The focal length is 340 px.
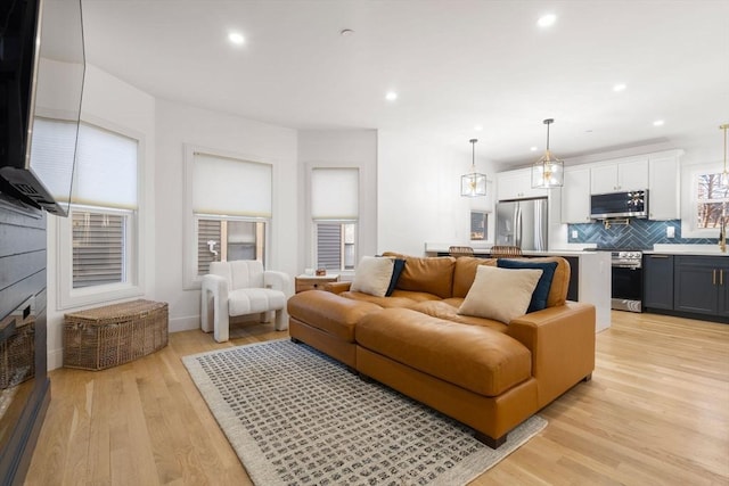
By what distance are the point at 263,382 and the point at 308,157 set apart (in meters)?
3.21

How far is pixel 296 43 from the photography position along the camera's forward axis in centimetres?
270

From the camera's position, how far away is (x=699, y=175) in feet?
16.6

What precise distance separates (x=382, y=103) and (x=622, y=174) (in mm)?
4190

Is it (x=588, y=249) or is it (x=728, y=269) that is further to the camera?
(x=588, y=249)

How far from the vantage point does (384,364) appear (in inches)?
91.0

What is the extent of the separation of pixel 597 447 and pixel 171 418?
7.76 feet

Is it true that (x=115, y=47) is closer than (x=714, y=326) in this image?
Yes

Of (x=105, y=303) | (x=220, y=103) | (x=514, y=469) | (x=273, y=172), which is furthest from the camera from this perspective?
(x=273, y=172)

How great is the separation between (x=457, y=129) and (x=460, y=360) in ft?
12.6

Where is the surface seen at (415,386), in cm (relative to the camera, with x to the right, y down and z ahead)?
(31, 87, 207)

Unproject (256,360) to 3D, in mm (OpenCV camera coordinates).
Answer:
(-942, 1027, 2973)

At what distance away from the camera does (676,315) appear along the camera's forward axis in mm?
4746

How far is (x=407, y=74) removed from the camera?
10.5 ft

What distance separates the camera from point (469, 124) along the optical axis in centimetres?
461

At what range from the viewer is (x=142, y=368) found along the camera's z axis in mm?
2801

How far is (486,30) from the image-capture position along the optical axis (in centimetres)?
251

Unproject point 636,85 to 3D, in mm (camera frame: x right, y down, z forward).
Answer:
(2706, -1566, 3383)

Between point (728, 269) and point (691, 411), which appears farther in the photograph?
point (728, 269)

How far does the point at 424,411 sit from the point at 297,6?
2.75 meters

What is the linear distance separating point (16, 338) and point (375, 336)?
6.03ft

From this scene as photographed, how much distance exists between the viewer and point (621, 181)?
5.39m

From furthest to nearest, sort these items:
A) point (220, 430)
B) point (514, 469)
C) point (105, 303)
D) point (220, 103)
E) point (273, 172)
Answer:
point (273, 172)
point (220, 103)
point (105, 303)
point (220, 430)
point (514, 469)
